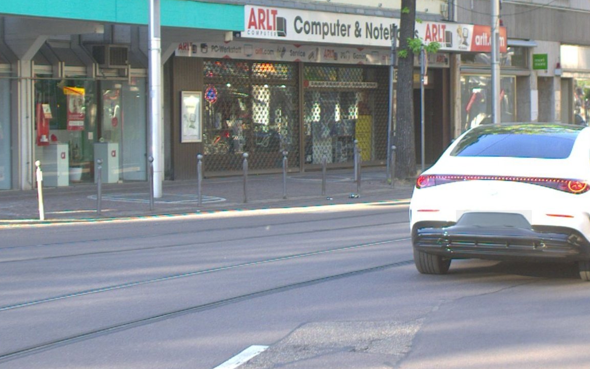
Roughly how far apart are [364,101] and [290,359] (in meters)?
38.6

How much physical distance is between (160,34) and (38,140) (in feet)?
17.2

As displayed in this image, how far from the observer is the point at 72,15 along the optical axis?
32212 millimetres

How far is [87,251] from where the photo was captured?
20.2 m

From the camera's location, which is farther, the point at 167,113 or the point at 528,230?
the point at 167,113

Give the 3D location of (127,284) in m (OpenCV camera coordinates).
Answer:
(-1.53, 0.90, 15.90)

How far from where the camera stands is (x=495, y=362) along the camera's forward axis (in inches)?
439

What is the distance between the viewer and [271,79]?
42.3 meters

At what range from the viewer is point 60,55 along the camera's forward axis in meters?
36.0

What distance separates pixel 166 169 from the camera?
3347cm

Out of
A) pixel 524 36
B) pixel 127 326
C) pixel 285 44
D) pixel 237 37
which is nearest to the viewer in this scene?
pixel 127 326

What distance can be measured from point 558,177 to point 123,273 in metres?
4.36

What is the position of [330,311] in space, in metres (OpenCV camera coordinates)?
(0.28, 0.99, 13.74)

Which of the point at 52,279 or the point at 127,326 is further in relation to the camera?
the point at 52,279

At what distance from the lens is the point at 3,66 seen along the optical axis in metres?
34.0

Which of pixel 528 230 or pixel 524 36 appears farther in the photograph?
pixel 524 36

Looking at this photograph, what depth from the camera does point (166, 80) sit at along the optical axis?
33.2 m

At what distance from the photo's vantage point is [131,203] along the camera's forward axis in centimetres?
3150

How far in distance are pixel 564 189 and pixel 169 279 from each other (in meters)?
3.81

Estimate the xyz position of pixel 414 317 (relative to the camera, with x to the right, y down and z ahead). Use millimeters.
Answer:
(920, 1016, 13469)

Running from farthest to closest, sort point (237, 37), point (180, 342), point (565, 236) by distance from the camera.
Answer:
point (237, 37) > point (565, 236) > point (180, 342)

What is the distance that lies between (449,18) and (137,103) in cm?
1128

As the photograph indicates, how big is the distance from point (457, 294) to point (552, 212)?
1086 mm
